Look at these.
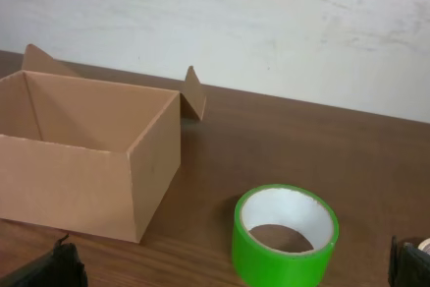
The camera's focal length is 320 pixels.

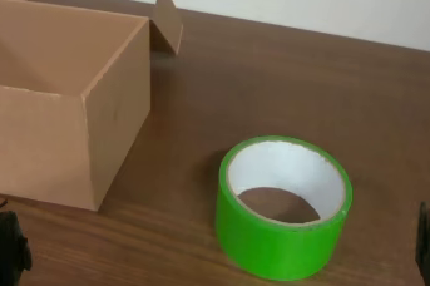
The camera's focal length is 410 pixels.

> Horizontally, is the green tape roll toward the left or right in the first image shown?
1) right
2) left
1
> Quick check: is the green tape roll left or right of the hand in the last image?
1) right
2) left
1
